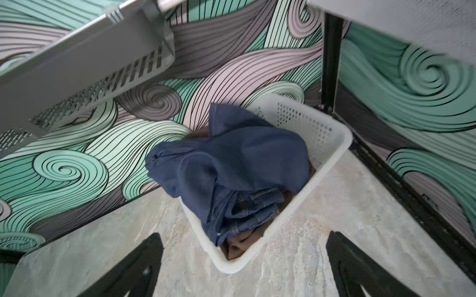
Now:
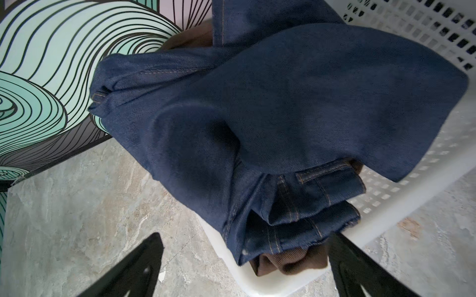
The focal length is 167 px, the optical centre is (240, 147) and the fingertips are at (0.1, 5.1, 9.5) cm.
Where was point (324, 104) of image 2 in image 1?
[256, 157]
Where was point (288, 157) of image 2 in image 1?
[242, 183]
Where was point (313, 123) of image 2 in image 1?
[251, 167]
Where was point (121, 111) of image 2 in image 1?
[161, 165]
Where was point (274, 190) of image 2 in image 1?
[235, 199]
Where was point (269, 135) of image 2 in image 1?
[232, 171]
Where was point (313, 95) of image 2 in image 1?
[251, 153]
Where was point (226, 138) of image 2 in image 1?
[210, 173]
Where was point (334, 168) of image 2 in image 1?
[269, 190]
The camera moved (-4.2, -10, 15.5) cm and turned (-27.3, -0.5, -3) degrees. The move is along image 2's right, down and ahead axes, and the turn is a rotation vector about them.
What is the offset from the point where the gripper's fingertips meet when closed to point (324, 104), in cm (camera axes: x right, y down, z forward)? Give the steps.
Match in image 1: (256, 157)
Lens distortion: small
Without the rotation = (256, 157) rotated by (27.3, 0.5, 3) degrees = (261, 74)
Shift in x = 261 − 324 = -63 px
Pixels from centre = 261 − 240 = 21 px
Depth = (focal length × move right − pixels from centre × move ahead) / shift = (167 × (-4.2) − 21 × 15.5) / (-63) = (-701.4 − 325.5) / (-63) = -1026.9 / (-63) = 16.3 cm
Right of the camera ≈ 8.1 cm
Down from the camera ≈ -3.9 cm
From the fingertips = (right, down, depth) − fingertips = (8.1, -3.9, 16.3) − (0.1, 5.1, 9.5) = (8.0, -9.0, 6.8) cm
Would closing now pinch that exact spot? no
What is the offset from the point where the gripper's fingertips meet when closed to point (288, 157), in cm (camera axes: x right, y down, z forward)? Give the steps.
Match in image 1: (242, 183)
Lens distortion: small, but non-square pixels can throw off triangulation
Depth ≈ 15.2 cm
Right of the camera = (x − centre x) × depth / focal length = (288 − 240) × 15.2 / 167 = 4.4 cm
Down from the camera = (y − centre y) × depth / focal length = (157 − 147) × 15.2 / 167 = 0.9 cm
From the fingertips = (right, down, depth) − fingertips = (4.4, 0.9, 15.2) − (0.1, 5.1, 9.5) = (4.3, -4.2, 5.7) cm
Would closing now pinch that exact spot? no
